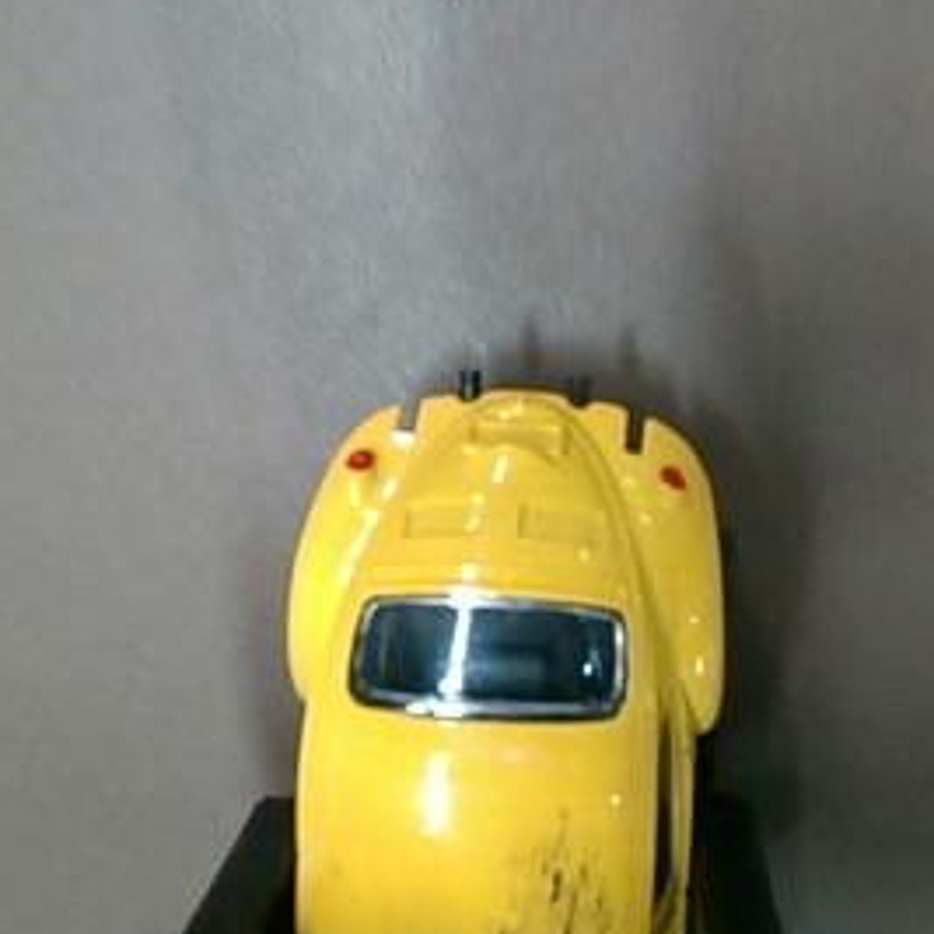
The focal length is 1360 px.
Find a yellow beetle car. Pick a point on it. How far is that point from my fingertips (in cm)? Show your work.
Where the fingertips would meet: at (499, 870), depth ≈ 16.4 cm
Yellow beetle car: at (508, 568), depth ≈ 12.9 cm
Ahead = object depth - fingertip depth = 12.9 - 16.4 = -3.5 cm
Right of the fingertips ≈ 0.3 cm
Down from the fingertips ≈ -4.2 cm
Total distance = √(ahead² + right² + down²) = √((-3.5)² + 0.3² + (-4.2)²) = 5.5 cm
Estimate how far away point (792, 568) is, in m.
0.169
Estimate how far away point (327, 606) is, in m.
0.139
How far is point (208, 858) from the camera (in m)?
0.181
